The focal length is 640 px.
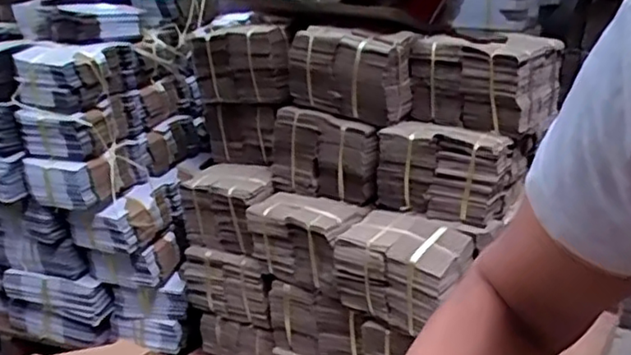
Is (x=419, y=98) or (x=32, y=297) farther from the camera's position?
(x=32, y=297)

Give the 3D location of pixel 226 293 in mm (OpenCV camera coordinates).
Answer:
(-224, 292, 1616)

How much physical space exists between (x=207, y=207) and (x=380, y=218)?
49.8cm

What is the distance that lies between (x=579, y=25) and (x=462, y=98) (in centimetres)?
101.9

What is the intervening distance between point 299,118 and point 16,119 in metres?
0.694

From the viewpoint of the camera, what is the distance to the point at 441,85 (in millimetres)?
1383

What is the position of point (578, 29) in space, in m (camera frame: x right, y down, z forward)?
(0.871, -0.491, 2.125)

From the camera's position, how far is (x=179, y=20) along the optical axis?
2.037 m

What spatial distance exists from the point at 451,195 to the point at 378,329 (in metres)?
0.306

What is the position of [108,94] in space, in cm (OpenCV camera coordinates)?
(-52.9, -21.3, 163.7)

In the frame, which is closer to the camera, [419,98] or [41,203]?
[419,98]

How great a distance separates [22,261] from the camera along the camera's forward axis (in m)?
1.787

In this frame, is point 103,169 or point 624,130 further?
point 103,169

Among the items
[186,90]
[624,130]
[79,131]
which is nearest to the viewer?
[624,130]

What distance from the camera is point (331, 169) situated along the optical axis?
147.9cm

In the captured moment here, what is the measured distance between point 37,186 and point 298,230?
0.687 metres

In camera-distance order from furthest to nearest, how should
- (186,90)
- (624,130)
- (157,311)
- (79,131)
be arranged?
(186,90) → (157,311) → (79,131) → (624,130)

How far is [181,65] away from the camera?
1938 millimetres

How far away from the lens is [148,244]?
1655 millimetres

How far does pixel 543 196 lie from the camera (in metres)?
0.343

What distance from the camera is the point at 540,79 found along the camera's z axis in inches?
53.60

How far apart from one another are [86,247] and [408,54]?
96.3cm

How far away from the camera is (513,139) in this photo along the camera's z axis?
1.320 meters
